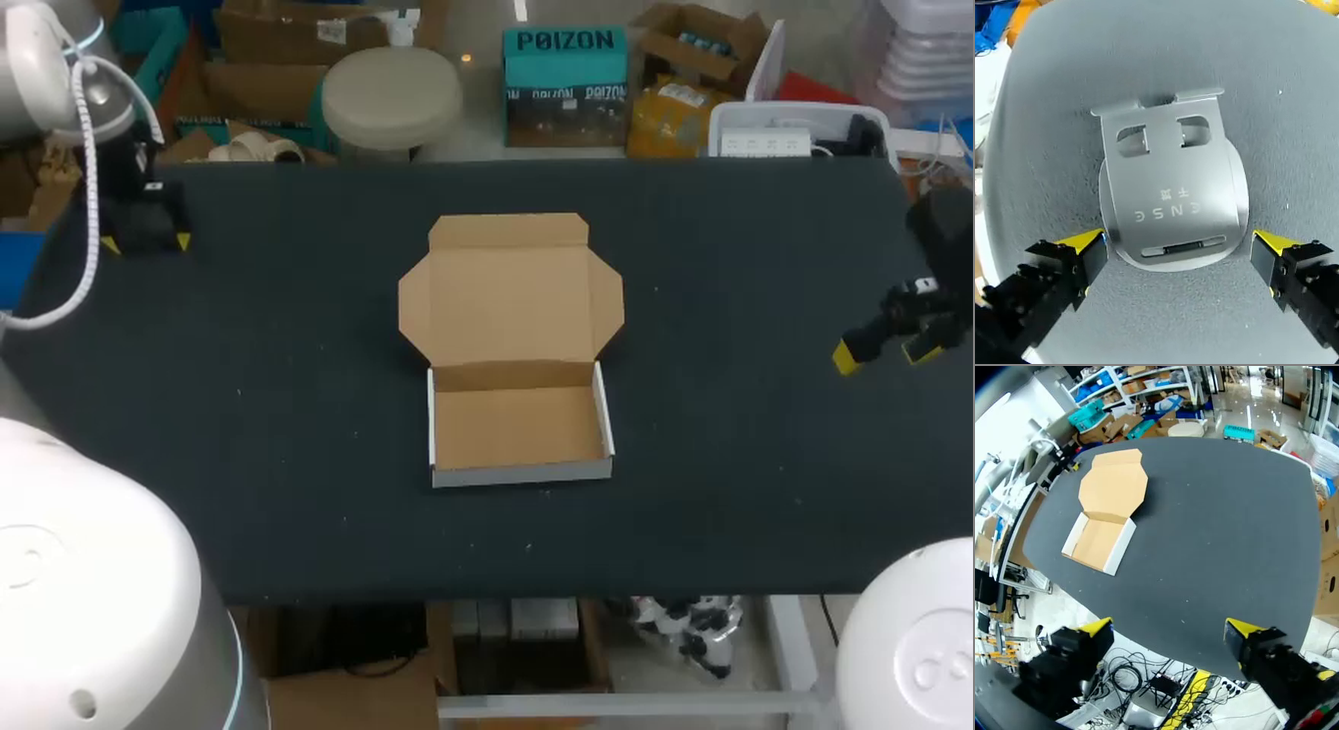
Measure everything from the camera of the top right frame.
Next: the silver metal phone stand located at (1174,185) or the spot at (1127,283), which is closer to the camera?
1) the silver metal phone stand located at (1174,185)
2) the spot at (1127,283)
1
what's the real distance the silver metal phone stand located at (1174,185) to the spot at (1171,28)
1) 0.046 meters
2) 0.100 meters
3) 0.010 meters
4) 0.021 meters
2
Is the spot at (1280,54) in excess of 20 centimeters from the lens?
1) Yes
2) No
2
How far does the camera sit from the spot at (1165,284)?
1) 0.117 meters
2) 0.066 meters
1
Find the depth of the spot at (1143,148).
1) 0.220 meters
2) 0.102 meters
2
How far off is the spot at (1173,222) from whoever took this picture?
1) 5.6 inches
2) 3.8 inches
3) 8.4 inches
2
